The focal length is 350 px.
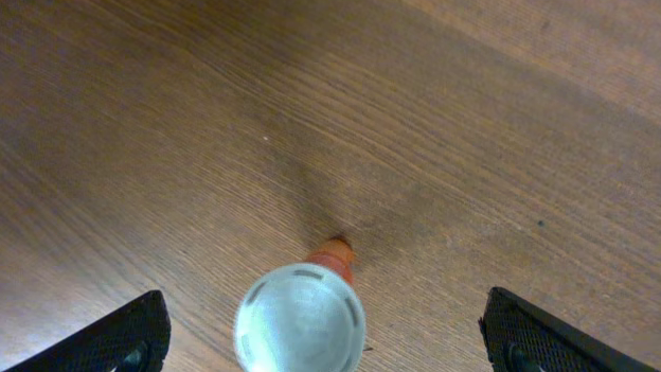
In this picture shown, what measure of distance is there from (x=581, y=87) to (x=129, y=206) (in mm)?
324

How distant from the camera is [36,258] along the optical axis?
248mm

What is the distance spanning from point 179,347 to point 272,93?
18.6 centimetres

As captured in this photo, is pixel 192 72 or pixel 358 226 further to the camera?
pixel 192 72

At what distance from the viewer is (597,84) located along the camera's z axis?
22.8 centimetres

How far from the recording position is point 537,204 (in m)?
0.22

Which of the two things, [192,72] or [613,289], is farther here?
[192,72]

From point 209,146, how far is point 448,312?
198 millimetres

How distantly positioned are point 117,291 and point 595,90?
35.6 cm

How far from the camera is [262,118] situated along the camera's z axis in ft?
0.81

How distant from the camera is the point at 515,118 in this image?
9.06 inches

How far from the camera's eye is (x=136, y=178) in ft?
0.82

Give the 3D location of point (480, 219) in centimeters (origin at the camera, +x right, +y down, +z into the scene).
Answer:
(9.8, 2.2, 22.5)

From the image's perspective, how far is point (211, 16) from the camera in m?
0.26

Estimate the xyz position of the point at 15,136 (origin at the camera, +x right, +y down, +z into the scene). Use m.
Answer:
(-0.242, -0.038, 0.261)

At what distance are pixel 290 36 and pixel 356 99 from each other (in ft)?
0.22

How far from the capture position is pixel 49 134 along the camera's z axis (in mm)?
259

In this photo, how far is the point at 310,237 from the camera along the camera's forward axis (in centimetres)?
23.3

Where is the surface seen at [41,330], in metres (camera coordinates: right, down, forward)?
(-0.205, 0.102, 0.242)

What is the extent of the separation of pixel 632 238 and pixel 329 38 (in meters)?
0.24
